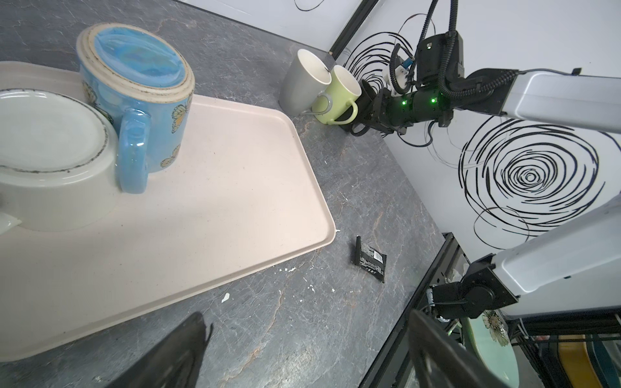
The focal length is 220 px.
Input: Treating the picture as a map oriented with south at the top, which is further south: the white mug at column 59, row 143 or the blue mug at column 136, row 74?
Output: the blue mug
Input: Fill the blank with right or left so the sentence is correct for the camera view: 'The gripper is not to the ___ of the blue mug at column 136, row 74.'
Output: left
